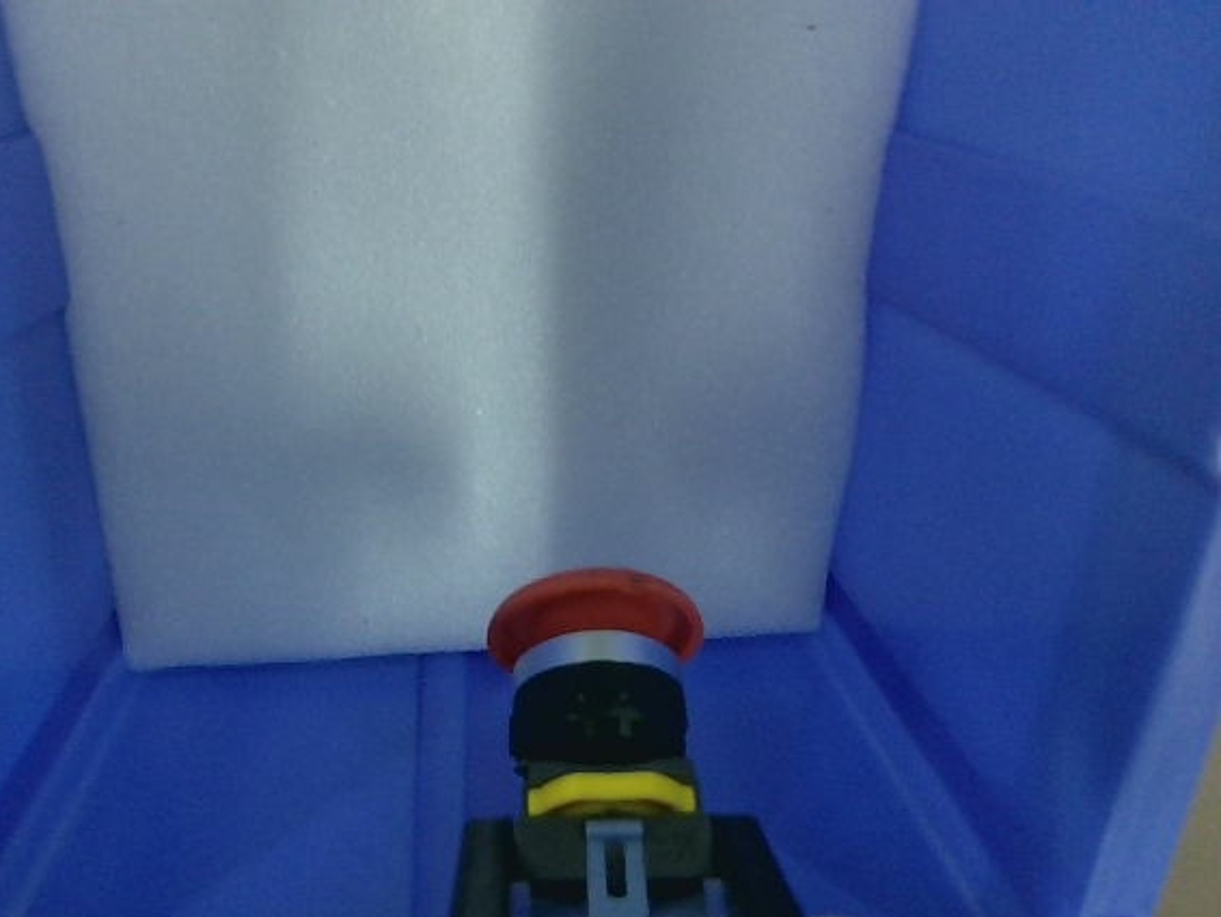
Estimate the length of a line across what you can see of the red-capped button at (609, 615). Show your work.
Physical size ≈ 3.5 cm
Opposite edges: (491, 622), (698, 610)
Size in the image = sqrt((698 - 491)^2 + (622 - 610)^2) = 207 px
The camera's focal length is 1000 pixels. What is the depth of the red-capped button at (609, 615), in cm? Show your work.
Depth = focal length * physical size / size in the image = 1000 * 3.5 / 207 = 16.9 cm
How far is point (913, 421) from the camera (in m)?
0.22
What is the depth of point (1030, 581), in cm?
18.5
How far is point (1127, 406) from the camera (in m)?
0.16
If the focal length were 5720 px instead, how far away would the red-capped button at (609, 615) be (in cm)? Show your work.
Depth = focal length * physical size / size in the image = 5720 * 3.5 / 207 = 96.7 cm
